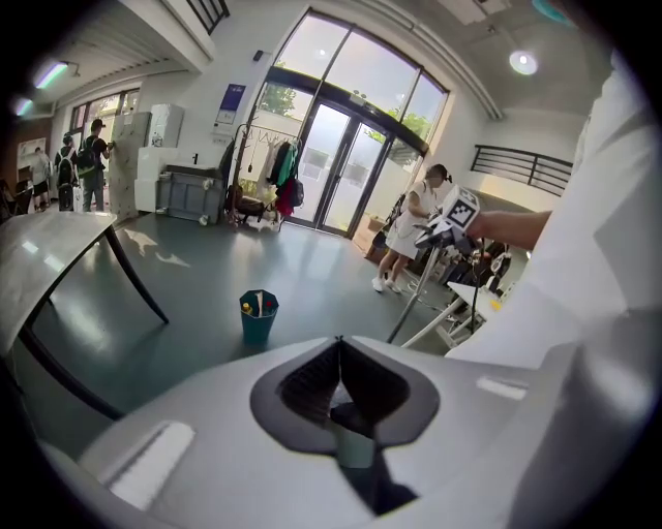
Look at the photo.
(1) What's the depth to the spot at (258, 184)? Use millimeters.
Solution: 2142 mm
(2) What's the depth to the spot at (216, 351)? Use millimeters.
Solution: 725 mm
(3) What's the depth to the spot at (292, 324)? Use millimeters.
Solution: 1132 mm
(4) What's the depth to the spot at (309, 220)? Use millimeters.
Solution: 3201 mm
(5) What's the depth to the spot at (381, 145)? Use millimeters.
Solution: 2740 mm
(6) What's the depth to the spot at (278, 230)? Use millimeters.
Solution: 2599 mm
